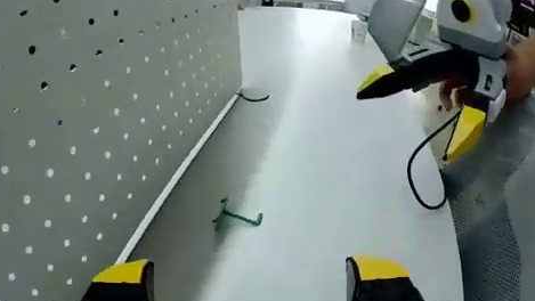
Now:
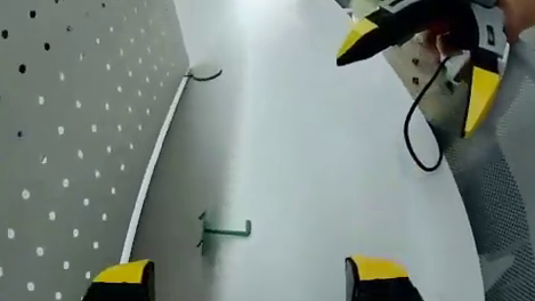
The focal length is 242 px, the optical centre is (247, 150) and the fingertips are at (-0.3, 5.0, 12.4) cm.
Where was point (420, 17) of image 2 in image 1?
[437, 69]
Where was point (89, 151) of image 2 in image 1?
[133, 136]
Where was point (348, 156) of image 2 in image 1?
[358, 182]
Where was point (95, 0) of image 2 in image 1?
[165, 14]
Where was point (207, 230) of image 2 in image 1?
[225, 212]
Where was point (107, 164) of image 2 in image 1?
[146, 153]
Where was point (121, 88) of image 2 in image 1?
[173, 94]
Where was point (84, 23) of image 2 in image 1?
[150, 33]
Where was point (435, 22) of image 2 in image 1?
[450, 74]
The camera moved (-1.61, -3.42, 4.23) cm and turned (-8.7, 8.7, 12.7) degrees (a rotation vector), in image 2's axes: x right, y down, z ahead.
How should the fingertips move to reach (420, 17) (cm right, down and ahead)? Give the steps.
In image 1: (437, 69)
Lens distortion: too large to triangulate
Estimated depth ≈ 14.0 cm
Right of the camera ≈ 14.4 cm
Down from the camera ≈ -11.1 cm
From the fingertips = (right, down, depth) − fingertips = (14.4, -11.1, 14.0) − (-0.3, 5.0, 12.4) = (14.7, -16.1, 1.6) cm
Would the fingertips close on that exact spot? no
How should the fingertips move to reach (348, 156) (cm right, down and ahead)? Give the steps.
In image 1: (358, 182)
Lens distortion: too large to triangulate
Estimated depth ≈ 24.7 cm
Right of the camera ≈ 10.9 cm
Down from the camera ≈ 0.7 cm
From the fingertips = (right, down, depth) − fingertips = (10.9, 0.7, 24.7) − (-0.3, 5.0, 12.4) = (11.2, -4.3, 12.3) cm
Would the fingertips close on that exact spot? no
